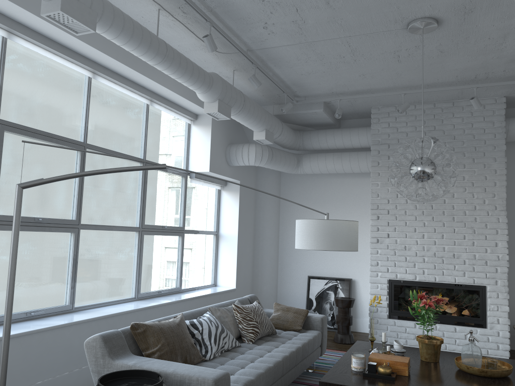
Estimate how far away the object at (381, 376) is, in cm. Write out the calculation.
Edges: (363, 373), (395, 377)
Real size ≈ 22.9 cm
Size in the image = sqrt((395 - 363)^2 + (377 - 373)^2) = 32 px
Focal length ≈ 450 px
Depth = focal length * real size / size in the image = 450 * 22.9 / 32 = 322.0 cm
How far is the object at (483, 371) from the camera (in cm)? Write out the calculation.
Edges: (455, 363), (512, 369)
Real size ≈ 42.5 cm
Size in the image = sqrt((512 - 455)^2 + (369 - 363)^2) = 57 px
Depth = focal length * real size / size in the image = 450 * 42.5 / 57 = 335.5 cm
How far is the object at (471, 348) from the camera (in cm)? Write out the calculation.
Edges: (471, 330), (471, 366)
Real size ≈ 27.6 cm
Size in the image = 366 - 330 = 36 px
Depth = focal length * real size / size in the image = 450 * 27.6 / 36 = 345.0 cm
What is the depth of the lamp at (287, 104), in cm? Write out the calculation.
Edges: (286, 93), (282, 113)
Real size ≈ 24.5 cm
Size in the image = sqrt((286 - 282)^2 + (113 - 93)^2) = 20 px
Depth = focal length * real size / size in the image = 450 * 24.5 / 20 = 551.2 cm
